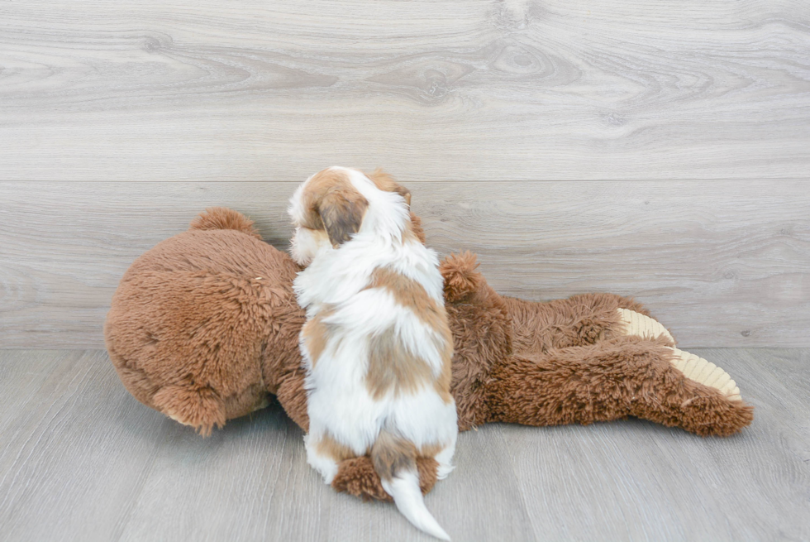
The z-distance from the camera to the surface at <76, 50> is 0.807 m.
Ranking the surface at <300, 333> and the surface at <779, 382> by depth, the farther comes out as the surface at <779, 382>.
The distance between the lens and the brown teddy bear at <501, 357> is 0.795 m.
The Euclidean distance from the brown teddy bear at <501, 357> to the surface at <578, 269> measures 0.178 m.
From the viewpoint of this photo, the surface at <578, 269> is 0.907 m away.
